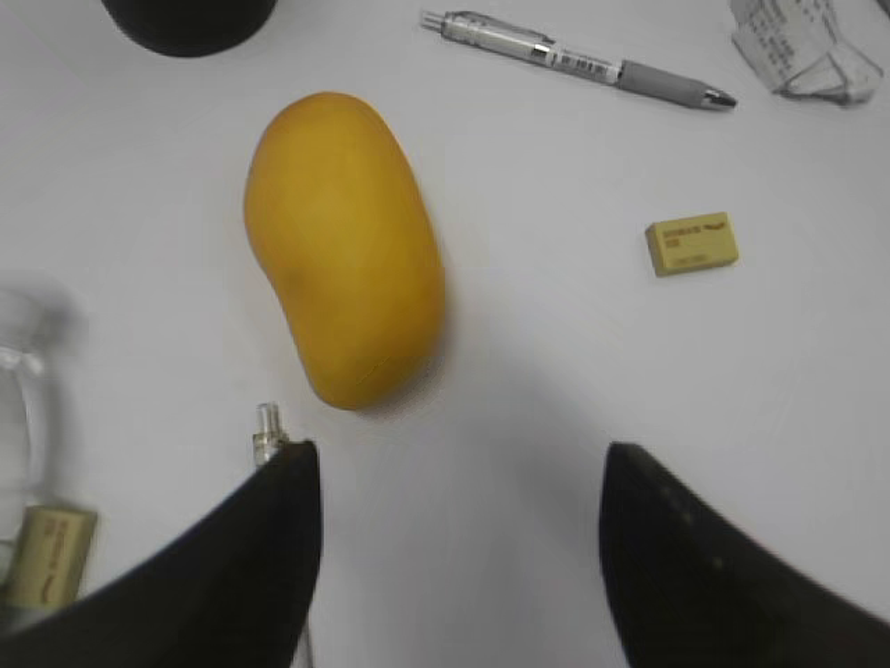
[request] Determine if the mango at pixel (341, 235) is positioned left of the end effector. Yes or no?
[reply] Yes
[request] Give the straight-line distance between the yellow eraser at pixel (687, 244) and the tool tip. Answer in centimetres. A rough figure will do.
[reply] Something like 20 centimetres.
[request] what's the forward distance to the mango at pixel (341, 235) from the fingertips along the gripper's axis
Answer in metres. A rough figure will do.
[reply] Close to 0.12 metres.
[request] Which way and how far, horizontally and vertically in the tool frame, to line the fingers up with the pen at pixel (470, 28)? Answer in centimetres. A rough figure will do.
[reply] Move the gripper 1 centimetre right and 8 centimetres up.
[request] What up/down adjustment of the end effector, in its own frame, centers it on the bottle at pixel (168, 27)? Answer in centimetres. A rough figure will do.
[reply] The gripper should go 8 centimetres up.
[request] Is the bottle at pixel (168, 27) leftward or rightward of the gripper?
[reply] Left for the bottle at pixel (168, 27).
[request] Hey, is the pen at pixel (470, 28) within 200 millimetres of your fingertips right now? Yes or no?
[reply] No
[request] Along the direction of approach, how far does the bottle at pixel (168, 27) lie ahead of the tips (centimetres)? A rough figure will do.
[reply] Approx. 21 centimetres.
